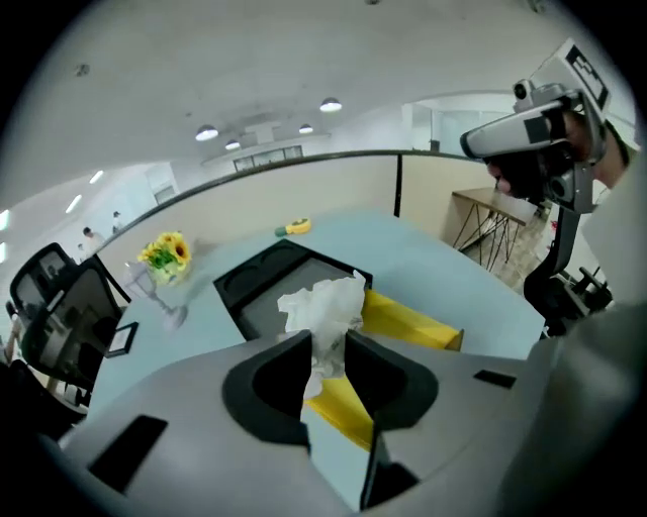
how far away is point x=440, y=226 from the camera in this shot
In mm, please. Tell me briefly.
Measured from the camera, point x=440, y=226 is 1132 millimeters away.
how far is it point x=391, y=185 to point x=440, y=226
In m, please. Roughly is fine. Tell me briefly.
The direct distance between point x=391, y=185 and point x=440, y=226 works out to 0.72 meters.
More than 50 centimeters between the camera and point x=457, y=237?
yes
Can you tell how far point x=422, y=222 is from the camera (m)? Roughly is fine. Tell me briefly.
The z-distance from the camera to point x=422, y=222 is 1.02 meters.
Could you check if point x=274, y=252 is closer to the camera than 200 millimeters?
no
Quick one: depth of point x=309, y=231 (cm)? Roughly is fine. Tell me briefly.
In this image, the depth of point x=309, y=231 is roughly 59 centimeters.
